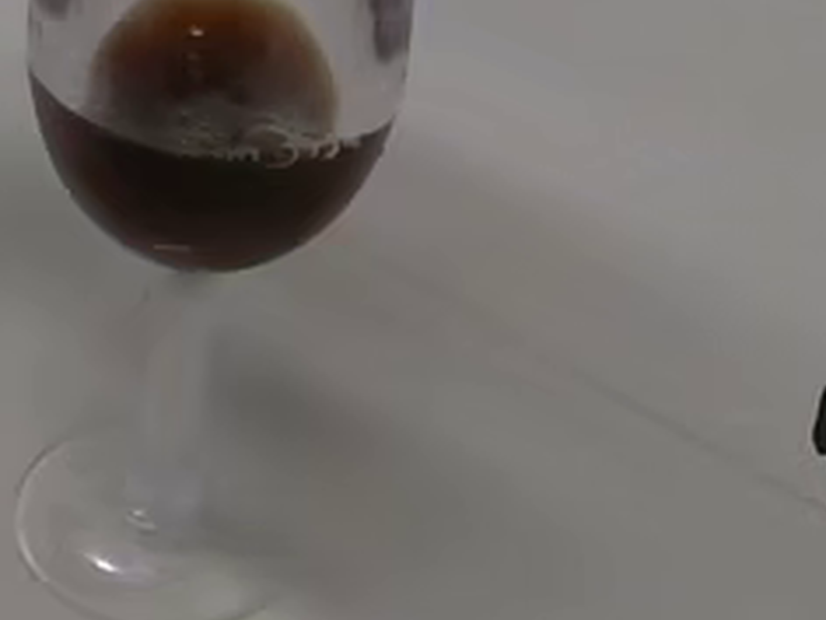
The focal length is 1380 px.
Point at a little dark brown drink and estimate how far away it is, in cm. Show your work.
Location: (204, 159)
Opposite edges: (97, 221), (317, 48)
Span in the image = sqrt((317 - 97)**2 + (221 - 48)**2) = 280 px
Actual span ~ 5.1 cm
Distance = focal length * actual span / span in the image = 1380 * 5.1 / 280 = 25.1 cm
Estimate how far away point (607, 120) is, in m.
0.510
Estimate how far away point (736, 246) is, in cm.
45.0
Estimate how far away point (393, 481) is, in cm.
34.1
